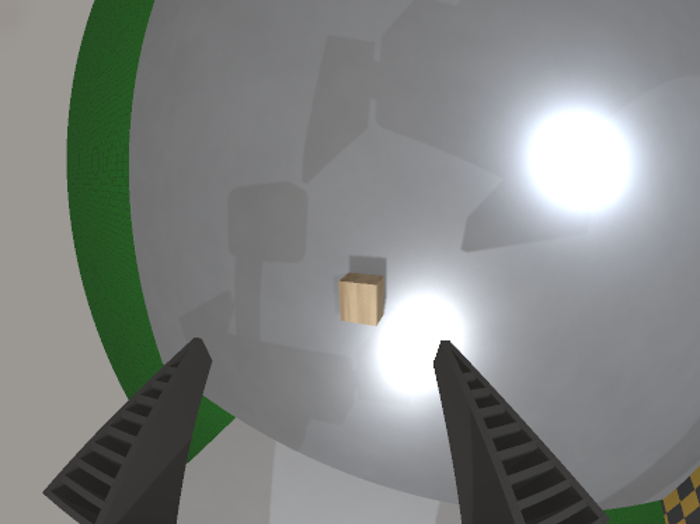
| sensor-to-spot at (483, 147) distance | 11 cm. |
| camera range to the block at pixel (362, 299) | 15 cm. |
| est. distance the spot at (372, 429) to the spot at (483, 147) | 22 cm. |
